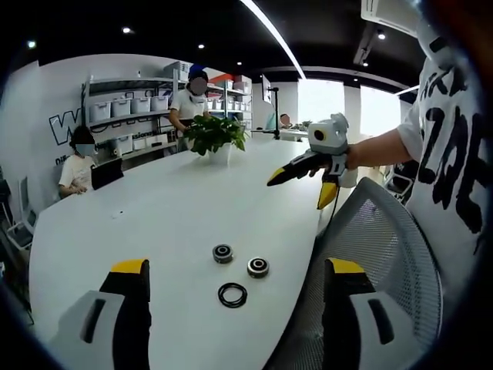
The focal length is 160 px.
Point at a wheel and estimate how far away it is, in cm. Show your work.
Position in the image: (223, 253)
Edge pixels: (212, 254), (232, 254)
Apparent size = 232 - 212 = 20 px
Real size ≈ 3.9 cm
Distance = focal length · real size / apparent size = 160 · 3.9 / 20 = 31.2 cm
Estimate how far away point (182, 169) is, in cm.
89.7
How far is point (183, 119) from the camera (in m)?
1.529
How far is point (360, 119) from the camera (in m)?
3.903
